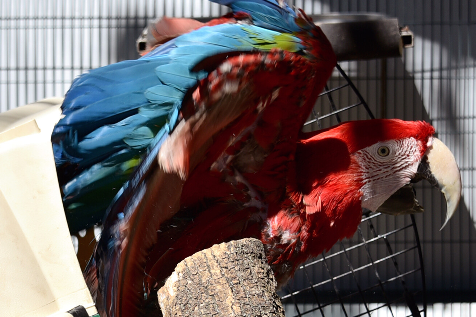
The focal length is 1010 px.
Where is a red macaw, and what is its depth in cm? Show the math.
Location: (220, 162)
Edge pixels: (87, 269), (428, 125)
Span in pixels = sqrt((428 - 87)^2 + (269 - 125)^2) = 370 px
Real span ≈ 33.0 cm
Distance = focal length * real span / span in pixels = 1010 * 33.0 / 370 = 90.1 cm
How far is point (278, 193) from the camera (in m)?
0.996
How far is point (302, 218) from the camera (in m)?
0.996
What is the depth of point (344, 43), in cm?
109.7
